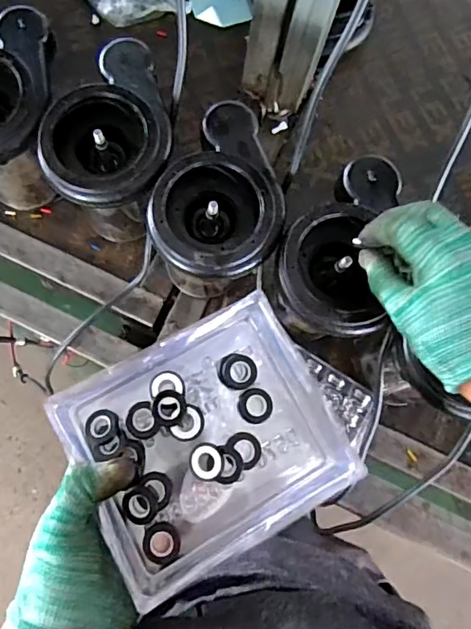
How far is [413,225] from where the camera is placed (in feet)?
1.207

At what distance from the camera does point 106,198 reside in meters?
0.468

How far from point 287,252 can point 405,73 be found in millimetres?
413

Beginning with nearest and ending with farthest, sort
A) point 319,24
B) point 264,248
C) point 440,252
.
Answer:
1. point 440,252
2. point 264,248
3. point 319,24

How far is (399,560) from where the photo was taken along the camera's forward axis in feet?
4.186

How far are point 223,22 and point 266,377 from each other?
20.95 inches

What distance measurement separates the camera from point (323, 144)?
0.681 m

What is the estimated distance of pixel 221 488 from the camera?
1.292 ft

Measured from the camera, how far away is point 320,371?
59.5 cm

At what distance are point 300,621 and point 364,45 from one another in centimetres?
66.1

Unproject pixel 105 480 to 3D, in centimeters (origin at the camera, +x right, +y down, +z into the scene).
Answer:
(-8.3, 10.4, 33.9)

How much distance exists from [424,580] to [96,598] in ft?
3.706

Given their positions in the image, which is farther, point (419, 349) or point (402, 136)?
point (402, 136)

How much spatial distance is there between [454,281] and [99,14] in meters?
0.595

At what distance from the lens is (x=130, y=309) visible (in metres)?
0.620

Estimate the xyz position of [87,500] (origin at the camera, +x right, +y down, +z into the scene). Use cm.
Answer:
(-9.2, 11.4, 33.1)

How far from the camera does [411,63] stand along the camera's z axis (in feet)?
2.408

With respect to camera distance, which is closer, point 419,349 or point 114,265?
point 419,349

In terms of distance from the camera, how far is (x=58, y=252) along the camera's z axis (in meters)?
0.630

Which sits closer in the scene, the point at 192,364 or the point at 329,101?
the point at 192,364

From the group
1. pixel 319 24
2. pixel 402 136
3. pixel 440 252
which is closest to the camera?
pixel 440 252

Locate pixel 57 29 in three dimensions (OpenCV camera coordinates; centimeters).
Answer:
(-24.7, -39.7, 68.8)

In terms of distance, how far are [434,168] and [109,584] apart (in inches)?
23.73
